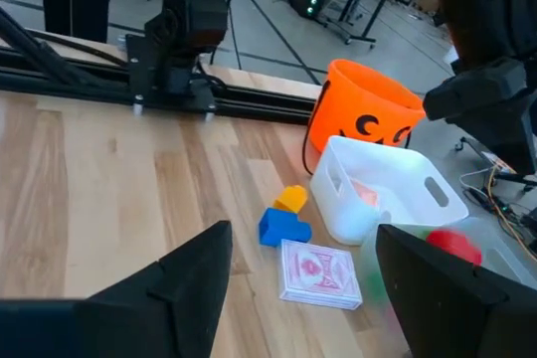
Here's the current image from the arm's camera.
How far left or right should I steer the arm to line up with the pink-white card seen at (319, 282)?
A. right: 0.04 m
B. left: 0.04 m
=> A. right: 0.04 m
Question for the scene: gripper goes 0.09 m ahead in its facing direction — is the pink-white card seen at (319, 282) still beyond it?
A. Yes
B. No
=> A. Yes
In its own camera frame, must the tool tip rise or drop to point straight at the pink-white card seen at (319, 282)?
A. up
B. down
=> B. down
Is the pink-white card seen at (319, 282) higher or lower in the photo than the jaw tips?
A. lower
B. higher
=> A. lower
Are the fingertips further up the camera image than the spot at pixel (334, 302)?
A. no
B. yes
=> B. yes
